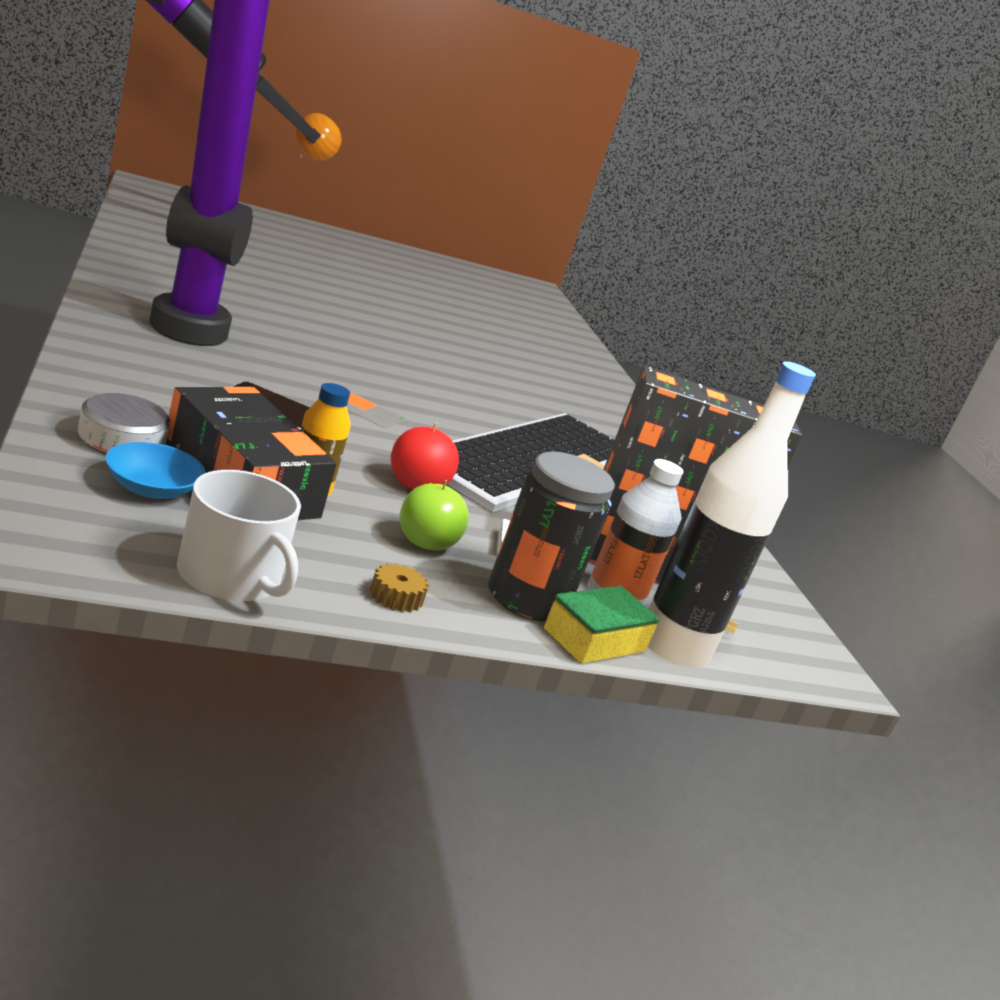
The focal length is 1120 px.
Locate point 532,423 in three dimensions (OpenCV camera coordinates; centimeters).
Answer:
(4.4, -10.3, 149.8)

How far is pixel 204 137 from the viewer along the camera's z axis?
4.283 ft

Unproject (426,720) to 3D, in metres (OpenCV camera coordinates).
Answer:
(-0.135, 0.406, 2.058)

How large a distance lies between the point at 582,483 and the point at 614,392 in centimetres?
80.0

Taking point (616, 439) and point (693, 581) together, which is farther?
point (616, 439)

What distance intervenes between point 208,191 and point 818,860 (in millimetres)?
1564

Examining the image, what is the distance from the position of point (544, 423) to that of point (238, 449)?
560 millimetres

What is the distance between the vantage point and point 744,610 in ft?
4.04

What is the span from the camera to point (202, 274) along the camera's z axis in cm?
139.4

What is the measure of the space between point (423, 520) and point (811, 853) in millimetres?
1330

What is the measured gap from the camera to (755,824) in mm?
2089

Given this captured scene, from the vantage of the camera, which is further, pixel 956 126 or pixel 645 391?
pixel 956 126

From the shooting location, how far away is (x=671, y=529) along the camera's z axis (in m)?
1.11

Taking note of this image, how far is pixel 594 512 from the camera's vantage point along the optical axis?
40.13 inches

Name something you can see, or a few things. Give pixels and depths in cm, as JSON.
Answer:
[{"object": "bottle", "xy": [727, 530], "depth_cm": 101.9}, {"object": "box", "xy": [250, 441], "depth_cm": 107.2}]

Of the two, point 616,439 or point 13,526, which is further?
point 616,439

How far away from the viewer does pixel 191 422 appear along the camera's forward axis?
110.9 cm

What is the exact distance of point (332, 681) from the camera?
207.5 centimetres
